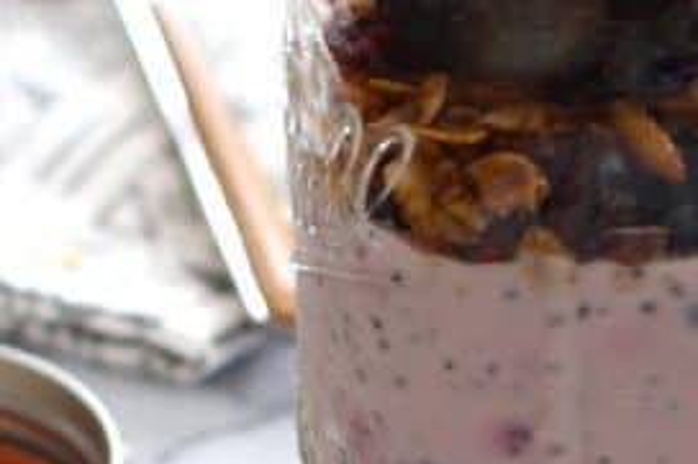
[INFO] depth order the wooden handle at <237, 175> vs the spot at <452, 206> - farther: wooden handle at <237, 175>
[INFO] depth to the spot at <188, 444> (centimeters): 57.7
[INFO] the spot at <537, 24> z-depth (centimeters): 46.0
